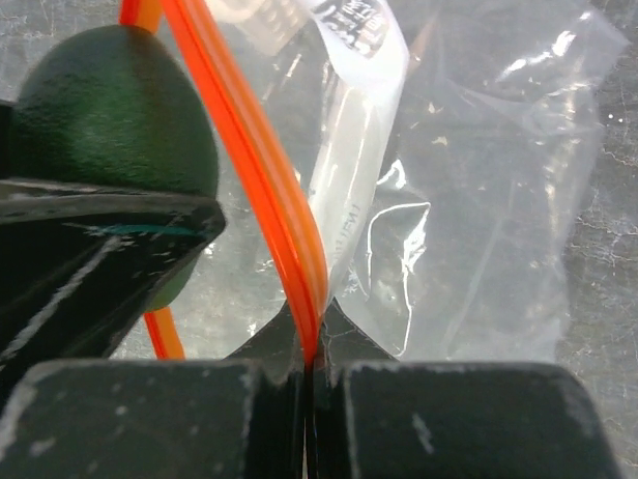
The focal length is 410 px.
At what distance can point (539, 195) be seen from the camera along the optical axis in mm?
293

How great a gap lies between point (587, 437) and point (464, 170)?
0.289m

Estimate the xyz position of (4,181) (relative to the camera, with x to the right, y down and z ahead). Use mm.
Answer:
(-63, -11, 79)

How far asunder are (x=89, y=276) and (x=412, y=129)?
0.256 metres

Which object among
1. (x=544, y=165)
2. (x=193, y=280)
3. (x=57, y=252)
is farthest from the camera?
(x=193, y=280)

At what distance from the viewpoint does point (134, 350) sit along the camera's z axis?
0.335m

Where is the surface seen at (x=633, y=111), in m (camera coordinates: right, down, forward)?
(0.221, -0.090, 0.283)

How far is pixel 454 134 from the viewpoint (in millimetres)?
298

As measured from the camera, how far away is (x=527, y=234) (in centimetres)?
29.5

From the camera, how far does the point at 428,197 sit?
0.991ft

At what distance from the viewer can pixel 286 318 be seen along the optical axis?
0.106 m

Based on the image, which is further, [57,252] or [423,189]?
[423,189]

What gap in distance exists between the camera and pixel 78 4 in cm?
32.8

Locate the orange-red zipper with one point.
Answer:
(257, 166)

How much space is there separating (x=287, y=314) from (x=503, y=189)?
0.243m

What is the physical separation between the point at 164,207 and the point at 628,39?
0.337m

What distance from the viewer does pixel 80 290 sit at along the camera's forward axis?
97 millimetres

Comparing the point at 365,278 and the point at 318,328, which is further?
the point at 365,278
